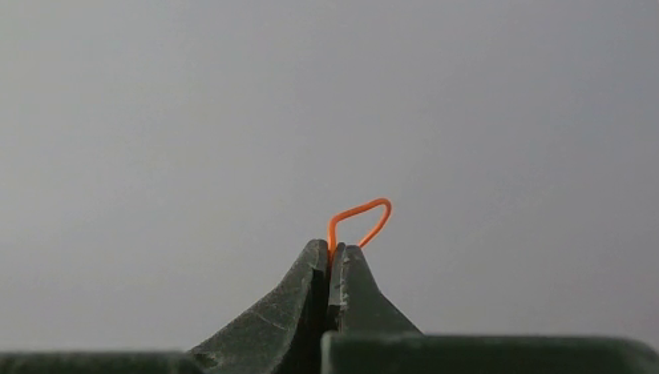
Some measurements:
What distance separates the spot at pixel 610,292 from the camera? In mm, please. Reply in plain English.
The distance between the lens and the spot at pixel 610,292 is 752 mm.
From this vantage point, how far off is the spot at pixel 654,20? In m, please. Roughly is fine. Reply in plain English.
The camera sees the spot at pixel 654,20 at a depth of 0.63 m.
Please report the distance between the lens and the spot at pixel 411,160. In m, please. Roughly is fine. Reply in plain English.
The spot at pixel 411,160 has a depth from the camera of 0.71 m.
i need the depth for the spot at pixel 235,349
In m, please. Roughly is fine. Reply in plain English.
The spot at pixel 235,349 lies at roughly 0.08 m from the camera.
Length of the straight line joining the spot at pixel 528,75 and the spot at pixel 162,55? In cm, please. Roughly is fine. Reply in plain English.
The spot at pixel 528,75 and the spot at pixel 162,55 sit about 42 cm from each other.
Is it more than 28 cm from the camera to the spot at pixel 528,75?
Yes.
